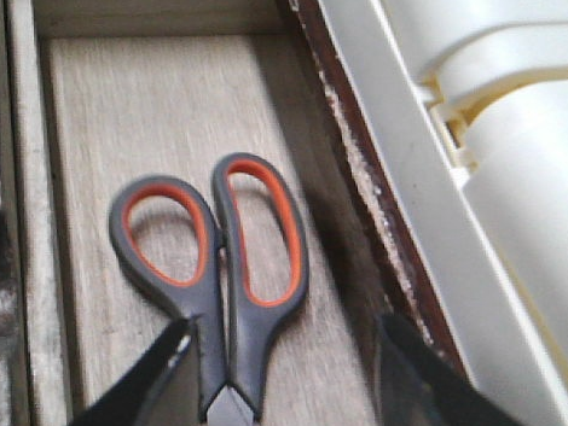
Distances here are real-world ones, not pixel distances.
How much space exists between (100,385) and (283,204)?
0.326 ft

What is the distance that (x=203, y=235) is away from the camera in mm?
236

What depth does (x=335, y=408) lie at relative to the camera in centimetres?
22.9

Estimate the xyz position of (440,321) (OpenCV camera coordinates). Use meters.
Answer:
(0.045, 0.031, 0.170)

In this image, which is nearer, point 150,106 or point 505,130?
point 505,130

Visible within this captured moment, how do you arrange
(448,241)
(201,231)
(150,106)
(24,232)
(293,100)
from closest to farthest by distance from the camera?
(448,241) < (24,232) < (201,231) < (150,106) < (293,100)

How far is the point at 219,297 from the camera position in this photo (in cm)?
22.7

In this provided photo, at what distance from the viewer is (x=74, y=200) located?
0.24 meters

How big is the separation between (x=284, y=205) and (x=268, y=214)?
0.036ft

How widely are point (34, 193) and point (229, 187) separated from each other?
7.7 cm

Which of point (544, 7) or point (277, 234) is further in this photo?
point (277, 234)

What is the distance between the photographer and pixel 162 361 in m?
0.09

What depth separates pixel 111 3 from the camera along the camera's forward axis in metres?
0.27

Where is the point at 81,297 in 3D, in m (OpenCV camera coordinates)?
(-0.077, 0.032, 0.228)

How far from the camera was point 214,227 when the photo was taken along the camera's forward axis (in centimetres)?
24.0

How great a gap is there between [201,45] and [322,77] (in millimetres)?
118

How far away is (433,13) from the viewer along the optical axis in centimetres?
16.9

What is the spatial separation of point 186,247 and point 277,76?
0.11 metres

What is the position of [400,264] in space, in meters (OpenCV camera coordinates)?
(0.035, 0.015, 0.176)

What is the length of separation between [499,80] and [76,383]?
17.0 centimetres

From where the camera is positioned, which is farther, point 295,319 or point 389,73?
point 295,319

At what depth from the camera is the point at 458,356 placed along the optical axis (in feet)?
0.54

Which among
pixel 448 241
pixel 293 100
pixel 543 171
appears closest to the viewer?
pixel 543 171
